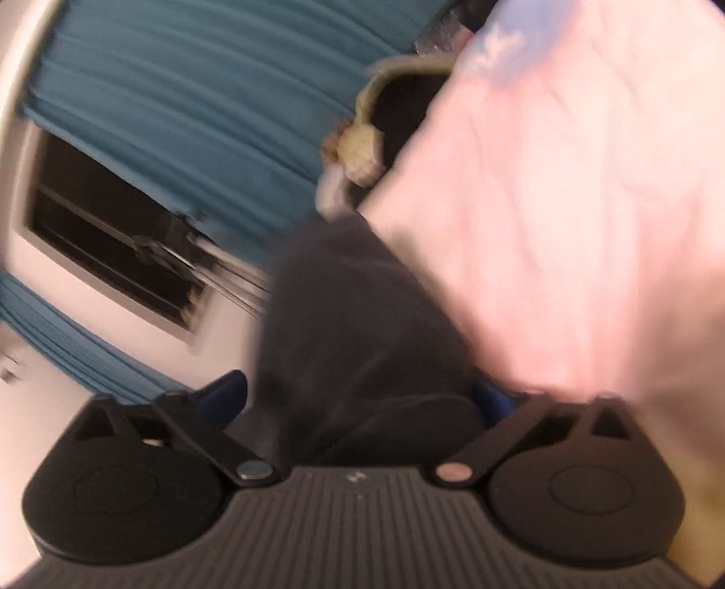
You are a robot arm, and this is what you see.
* **z offset the surface at 140,177 from the surface at 599,132:** 1.008 m
* **depth of the surface at 255,19:** 0.980 m
* **greater camera distance (the surface at 146,359, the surface at 173,41):** The surface at 146,359
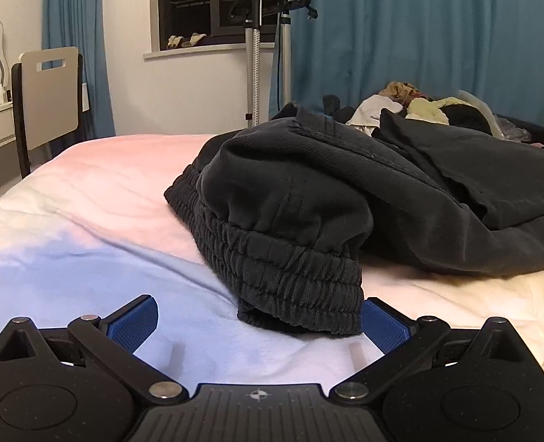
* **z offset the surface at 450,117 from the surface at 463,303:** 0.779 m
* **depth of the surface at 87,12:** 1.222 m
* **greater camera distance (the surface at 216,369, the surface at 506,288):** The surface at 506,288
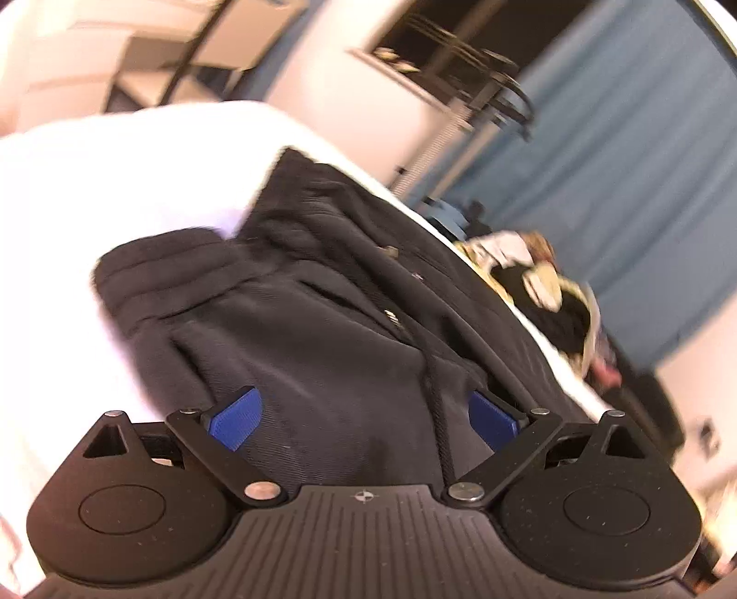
* **z offset the surface at 460,33 from the surface at 82,356:** 1.089 m
* **depth of the surface at 371,477:** 0.199 m
* **greater camera distance (the surface at 444,167, the surface at 350,427):** The surface at 444,167
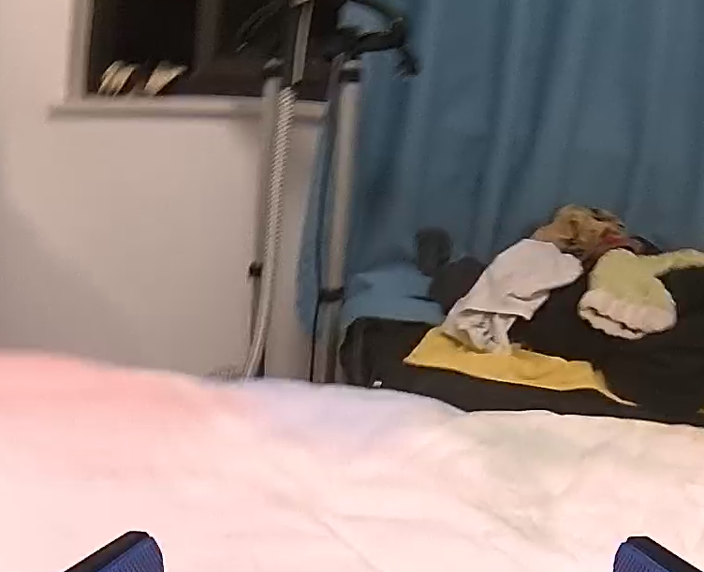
* **z offset the surface at 114,153 from the surface at 62,512:** 1.231 m
* **depth of the surface at 146,384:** 0.583 m
* **greater camera distance (the surface at 676,119, the surface at 229,359):** The surface at 229,359
